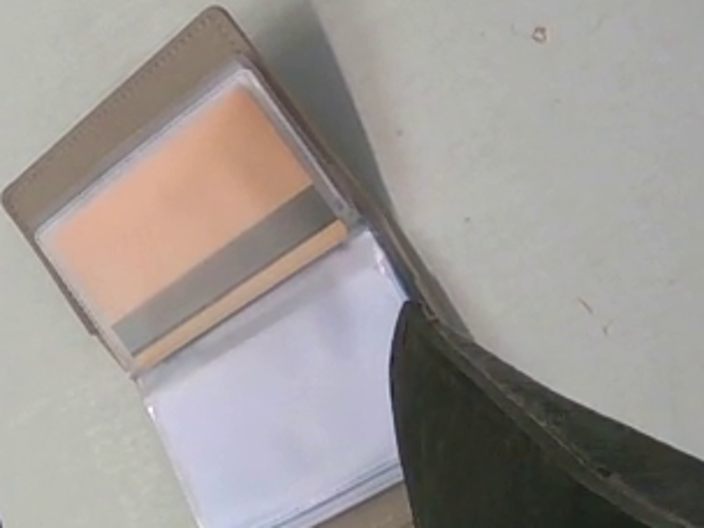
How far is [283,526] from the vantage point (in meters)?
0.31

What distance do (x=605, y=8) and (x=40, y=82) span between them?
19.5 centimetres

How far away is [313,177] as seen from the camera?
29.2 cm

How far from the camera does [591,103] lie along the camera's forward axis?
0.28 m

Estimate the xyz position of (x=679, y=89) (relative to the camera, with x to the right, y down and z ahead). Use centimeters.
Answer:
(8.1, -4.5, 27.1)

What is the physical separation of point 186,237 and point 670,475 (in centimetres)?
22.8

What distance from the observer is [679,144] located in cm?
27.1

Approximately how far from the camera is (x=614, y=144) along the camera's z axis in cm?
27.7

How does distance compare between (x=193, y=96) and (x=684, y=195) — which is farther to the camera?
(x=193, y=96)

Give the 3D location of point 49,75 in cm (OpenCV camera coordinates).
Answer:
(-11.0, -6.9, 35.0)

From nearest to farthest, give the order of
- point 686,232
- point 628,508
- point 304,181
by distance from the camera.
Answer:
point 628,508 < point 686,232 < point 304,181

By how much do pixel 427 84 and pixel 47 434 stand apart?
0.18 metres

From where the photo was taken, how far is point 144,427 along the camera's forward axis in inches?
13.32

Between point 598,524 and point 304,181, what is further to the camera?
point 304,181

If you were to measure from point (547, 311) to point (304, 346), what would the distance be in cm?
7.0

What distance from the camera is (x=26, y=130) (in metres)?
0.35

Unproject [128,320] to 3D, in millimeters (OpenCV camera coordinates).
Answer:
(-73, 18, 319)

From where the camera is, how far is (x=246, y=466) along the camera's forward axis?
31.1cm

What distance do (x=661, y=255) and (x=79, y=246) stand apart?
0.17 metres

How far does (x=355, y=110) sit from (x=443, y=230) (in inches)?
1.78

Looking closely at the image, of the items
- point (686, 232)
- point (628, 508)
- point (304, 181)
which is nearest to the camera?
point (628, 508)

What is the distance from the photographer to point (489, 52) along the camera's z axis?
289mm
